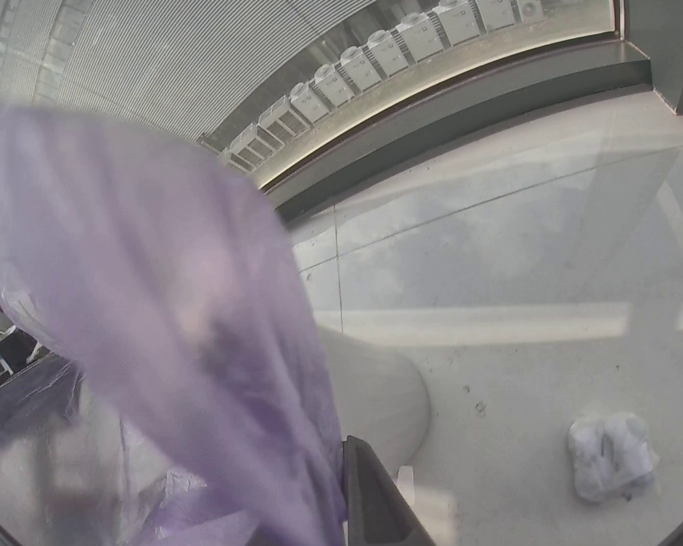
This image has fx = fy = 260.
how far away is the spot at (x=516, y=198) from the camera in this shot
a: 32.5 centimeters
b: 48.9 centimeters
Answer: a
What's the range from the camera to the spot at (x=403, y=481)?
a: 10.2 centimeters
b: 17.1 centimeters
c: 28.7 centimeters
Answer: c
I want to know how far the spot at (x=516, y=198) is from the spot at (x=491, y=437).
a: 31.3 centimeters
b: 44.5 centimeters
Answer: a
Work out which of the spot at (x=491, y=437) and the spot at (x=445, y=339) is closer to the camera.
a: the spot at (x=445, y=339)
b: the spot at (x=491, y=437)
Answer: b
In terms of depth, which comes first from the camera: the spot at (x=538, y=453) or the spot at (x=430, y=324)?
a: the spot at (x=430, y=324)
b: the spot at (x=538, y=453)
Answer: b
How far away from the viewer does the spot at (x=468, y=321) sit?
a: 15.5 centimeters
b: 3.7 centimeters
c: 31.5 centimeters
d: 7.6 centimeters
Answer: c
